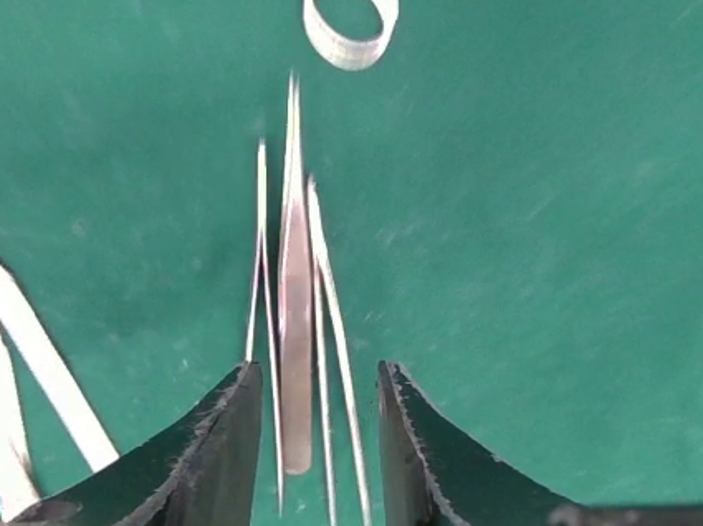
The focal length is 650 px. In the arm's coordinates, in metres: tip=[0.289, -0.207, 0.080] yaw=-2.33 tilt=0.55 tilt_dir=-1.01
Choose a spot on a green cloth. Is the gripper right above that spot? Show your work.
Green cloth: pixel (597, 176)
Going straight down, the gripper lands at: (299, 283)
Error right in the picture ≈ 0.097 m
Error up in the picture ≈ 0.033 m
Picture right, in the arm's axes = (cos(yaw), sin(yaw)) = (cos(-2.33), sin(-2.33)) = (-0.688, -0.725)
Picture up, in the arm's axes = (-sin(yaw), cos(yaw)) = (0.725, -0.688)
Move = error right × picture right + error up × picture up = 0.097 × (-0.688, -0.725) + 0.033 × (0.725, -0.688) = (-0.043, -0.093) m
Goal = tip + move = (0.289, -0.207) + (-0.043, -0.093) = (0.246, -0.300) m
Distance to move = √((-0.043)² + (-0.093)²) = 0.102 m
Lined up (within 0.02 m)? 0.102 ≥ 0.02, so no
